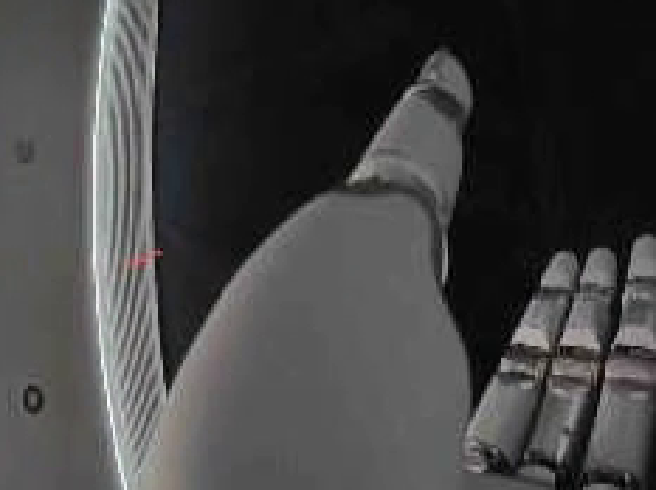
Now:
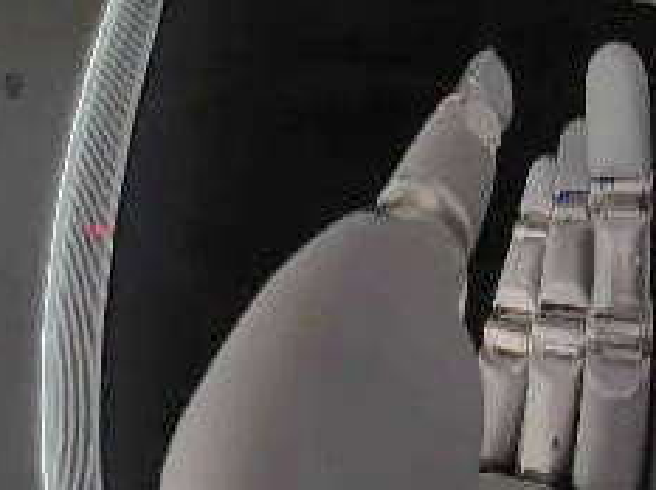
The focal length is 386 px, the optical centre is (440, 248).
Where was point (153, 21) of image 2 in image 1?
[151, 35]
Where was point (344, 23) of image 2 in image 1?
out of view
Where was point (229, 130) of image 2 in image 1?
[244, 126]
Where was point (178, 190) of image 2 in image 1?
[206, 199]
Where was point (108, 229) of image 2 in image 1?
[148, 255]
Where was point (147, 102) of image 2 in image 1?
[161, 118]
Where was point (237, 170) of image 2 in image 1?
[260, 166]
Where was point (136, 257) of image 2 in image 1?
[178, 276]
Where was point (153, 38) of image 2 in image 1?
[155, 51]
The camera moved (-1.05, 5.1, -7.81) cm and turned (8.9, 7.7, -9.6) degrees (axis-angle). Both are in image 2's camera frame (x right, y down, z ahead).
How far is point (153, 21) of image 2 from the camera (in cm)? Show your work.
In image 1: (151, 35)
Lens distortion: too large to triangulate
Depth ≈ 118.4 cm
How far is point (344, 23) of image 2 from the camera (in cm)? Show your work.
In image 1: out of view, so can't triangulate
Depth ≈ 87.9 cm
